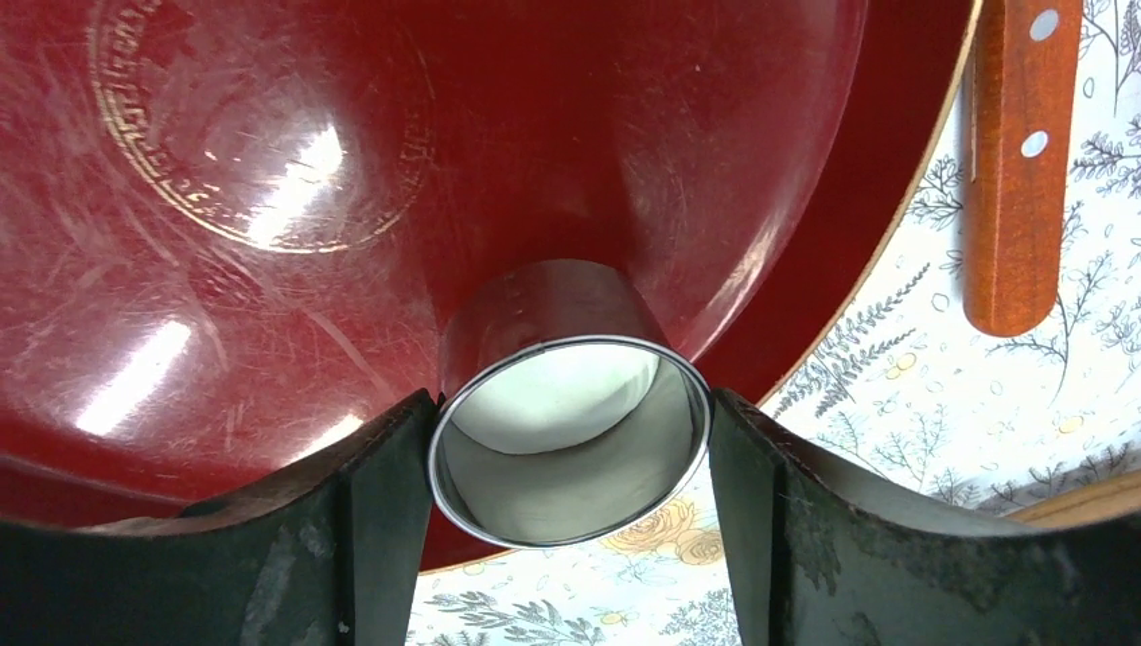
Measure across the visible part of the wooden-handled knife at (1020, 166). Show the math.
Physical size ≈ 2.6 cm
Opposite edges: (968, 162), (1066, 171)
Size in pixels = √((1066 − 968)² + (171 − 162)²) = 98 px
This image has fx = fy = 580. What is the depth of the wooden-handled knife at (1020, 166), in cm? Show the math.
Distance from the camera = focal length × physical size / size in pixels = 580 × 2.6 / 98 = 15.4 cm
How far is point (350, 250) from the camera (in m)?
0.152
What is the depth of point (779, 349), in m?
0.175
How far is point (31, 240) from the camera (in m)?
0.137
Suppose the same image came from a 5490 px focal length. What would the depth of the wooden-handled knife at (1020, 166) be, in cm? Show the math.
Distance from the camera = focal length × physical size / size in pixels = 5490 × 2.6 / 98 = 145.7 cm
